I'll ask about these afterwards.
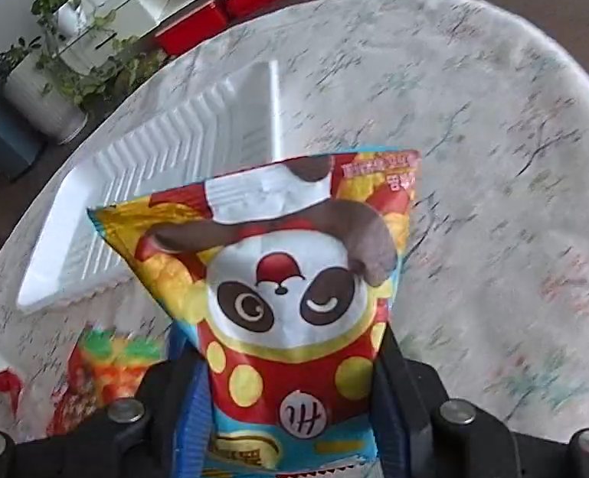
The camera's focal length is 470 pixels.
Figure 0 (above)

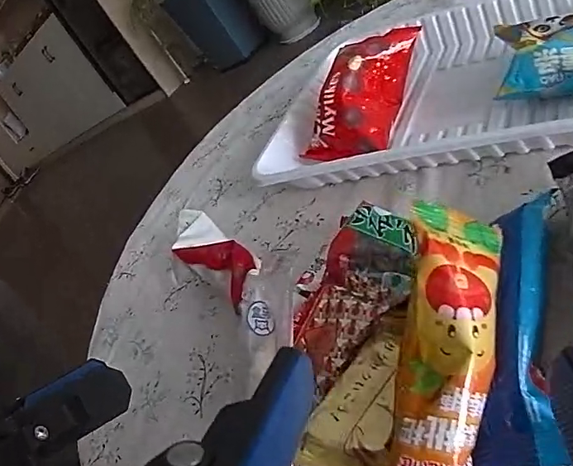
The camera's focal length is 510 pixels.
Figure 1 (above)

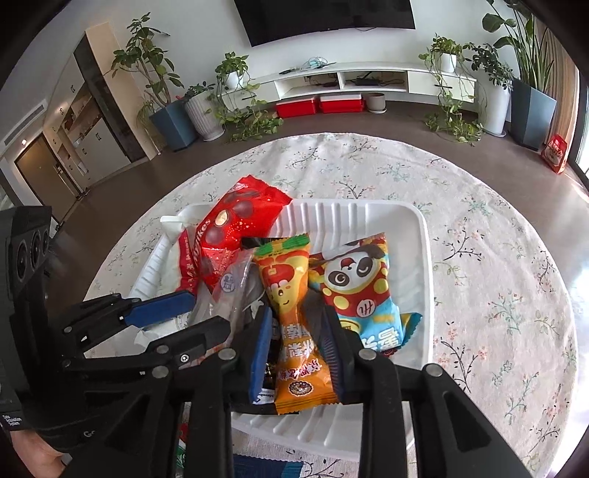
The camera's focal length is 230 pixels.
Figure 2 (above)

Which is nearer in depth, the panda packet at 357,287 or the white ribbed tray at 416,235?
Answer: the panda packet
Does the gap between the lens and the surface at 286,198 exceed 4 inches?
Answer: yes
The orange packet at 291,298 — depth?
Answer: approx. 5.2 inches
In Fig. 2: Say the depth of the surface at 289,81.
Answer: approx. 60.9 inches
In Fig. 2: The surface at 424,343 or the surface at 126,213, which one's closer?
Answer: the surface at 424,343
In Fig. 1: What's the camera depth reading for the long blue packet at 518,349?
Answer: approx. 6.2 inches
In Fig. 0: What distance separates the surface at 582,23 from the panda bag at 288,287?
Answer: approx. 49.0 inches
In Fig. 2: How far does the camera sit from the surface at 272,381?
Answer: approx. 4.8 inches
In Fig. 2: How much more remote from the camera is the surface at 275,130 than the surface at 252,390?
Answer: approx. 60.6 inches
